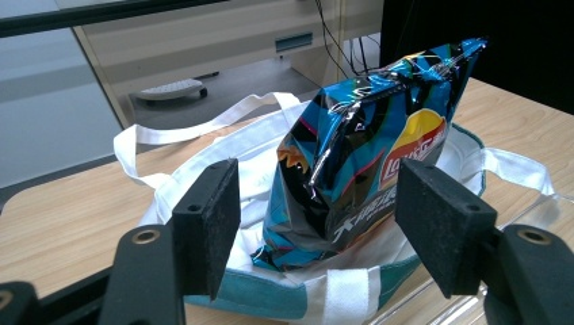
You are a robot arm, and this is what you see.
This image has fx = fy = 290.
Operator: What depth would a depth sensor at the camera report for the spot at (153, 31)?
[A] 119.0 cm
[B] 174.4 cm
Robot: A
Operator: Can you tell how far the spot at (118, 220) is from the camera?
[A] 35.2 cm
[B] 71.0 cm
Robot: A
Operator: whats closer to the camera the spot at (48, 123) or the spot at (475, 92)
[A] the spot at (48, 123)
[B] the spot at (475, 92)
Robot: B
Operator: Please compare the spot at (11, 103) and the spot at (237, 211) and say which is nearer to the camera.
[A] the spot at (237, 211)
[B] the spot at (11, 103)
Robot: A
